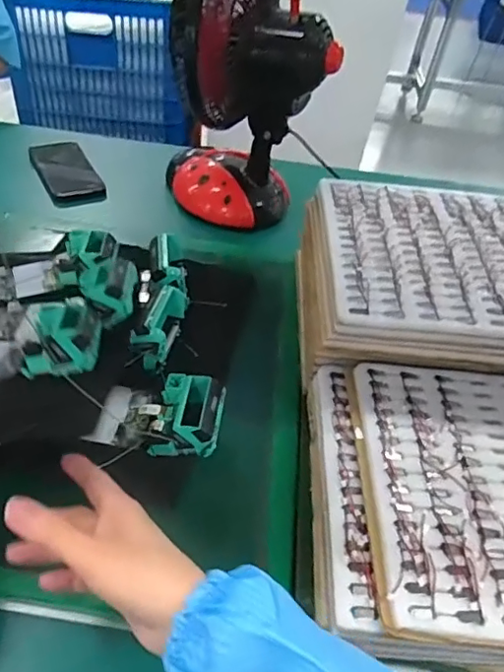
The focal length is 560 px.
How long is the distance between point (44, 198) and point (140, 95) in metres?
0.71

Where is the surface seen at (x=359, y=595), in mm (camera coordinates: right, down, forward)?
(73, 177, 379)

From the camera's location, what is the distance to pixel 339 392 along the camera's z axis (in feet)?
1.68

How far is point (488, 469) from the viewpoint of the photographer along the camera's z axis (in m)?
0.46

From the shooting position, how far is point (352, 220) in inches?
23.56

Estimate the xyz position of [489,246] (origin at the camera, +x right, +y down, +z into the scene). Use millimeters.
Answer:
(236, -87, 594)

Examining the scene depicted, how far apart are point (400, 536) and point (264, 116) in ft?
1.80

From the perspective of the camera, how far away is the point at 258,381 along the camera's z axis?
585 millimetres

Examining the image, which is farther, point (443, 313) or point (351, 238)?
point (351, 238)

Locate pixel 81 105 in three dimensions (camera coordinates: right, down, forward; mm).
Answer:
(-414, -551, 1367)

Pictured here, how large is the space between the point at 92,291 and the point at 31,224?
291 mm

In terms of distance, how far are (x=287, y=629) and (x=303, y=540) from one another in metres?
0.19

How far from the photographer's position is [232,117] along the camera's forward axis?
29.95 inches

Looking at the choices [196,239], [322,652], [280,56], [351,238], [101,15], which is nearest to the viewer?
[322,652]

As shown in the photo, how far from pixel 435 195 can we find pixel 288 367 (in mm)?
253

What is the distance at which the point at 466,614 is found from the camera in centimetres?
36.6

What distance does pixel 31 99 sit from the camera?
52.69 inches

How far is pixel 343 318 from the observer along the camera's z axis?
1.644 feet

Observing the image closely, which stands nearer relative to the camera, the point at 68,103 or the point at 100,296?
the point at 100,296

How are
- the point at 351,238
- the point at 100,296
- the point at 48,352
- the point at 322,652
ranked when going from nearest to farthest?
the point at 322,652
the point at 48,352
the point at 100,296
the point at 351,238

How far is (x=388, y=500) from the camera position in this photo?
42.5 cm

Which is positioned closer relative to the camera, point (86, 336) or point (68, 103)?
point (86, 336)

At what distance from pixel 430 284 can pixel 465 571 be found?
0.26 m
